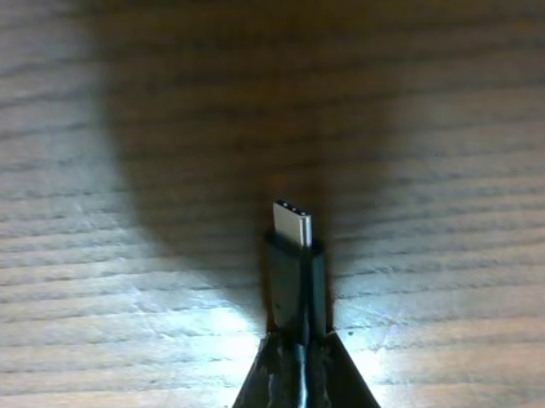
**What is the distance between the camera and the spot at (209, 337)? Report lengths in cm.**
The camera is 9.5 cm from the spot at (209, 337).

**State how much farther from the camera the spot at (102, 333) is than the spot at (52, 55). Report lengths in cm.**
About 3.1 cm further away.

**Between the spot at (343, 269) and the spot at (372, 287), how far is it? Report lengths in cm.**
Just about 0.8 cm.

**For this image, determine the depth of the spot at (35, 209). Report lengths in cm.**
Looks like 7.7 cm.

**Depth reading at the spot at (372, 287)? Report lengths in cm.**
Somewhere near 8.7 cm.

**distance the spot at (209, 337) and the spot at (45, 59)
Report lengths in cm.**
It comes to 6.4 cm.

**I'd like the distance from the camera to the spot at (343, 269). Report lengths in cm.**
Depth: 8.5 cm.

